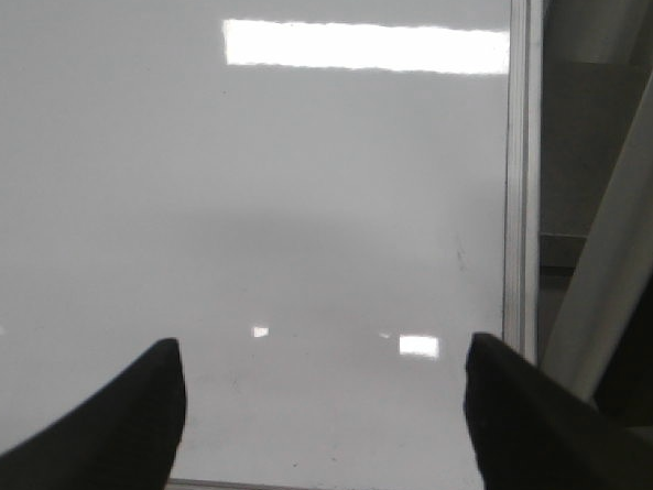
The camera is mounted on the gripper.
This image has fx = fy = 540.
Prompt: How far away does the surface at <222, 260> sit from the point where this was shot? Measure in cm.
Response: 32 centimetres

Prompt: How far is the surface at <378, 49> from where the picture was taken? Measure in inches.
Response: 13 inches

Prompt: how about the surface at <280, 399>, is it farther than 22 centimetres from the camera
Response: Yes

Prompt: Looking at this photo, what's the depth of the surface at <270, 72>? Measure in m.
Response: 0.33 metres

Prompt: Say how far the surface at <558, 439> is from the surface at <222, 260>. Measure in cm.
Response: 26 centimetres

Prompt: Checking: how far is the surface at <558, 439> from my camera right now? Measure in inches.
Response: 3 inches

